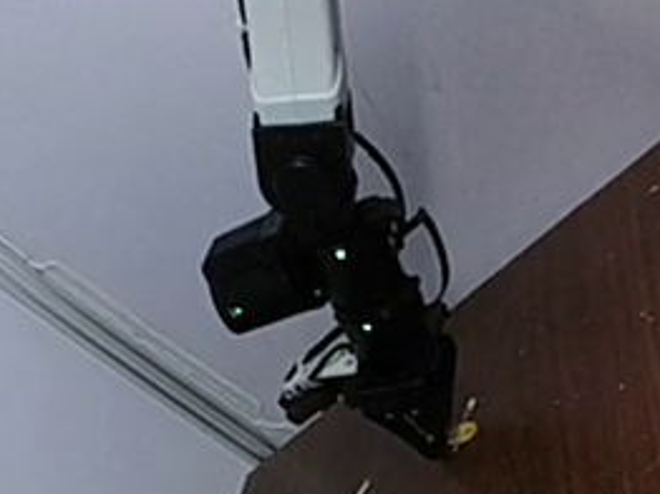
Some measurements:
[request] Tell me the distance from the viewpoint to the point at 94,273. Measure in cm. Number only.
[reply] 96.3
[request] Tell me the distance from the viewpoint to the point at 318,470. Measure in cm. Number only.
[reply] 83.4
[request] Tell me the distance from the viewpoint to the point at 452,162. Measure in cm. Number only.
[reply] 78.3
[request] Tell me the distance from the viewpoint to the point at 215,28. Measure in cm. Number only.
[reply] 78.4
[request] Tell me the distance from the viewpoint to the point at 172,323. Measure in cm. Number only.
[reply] 98.3
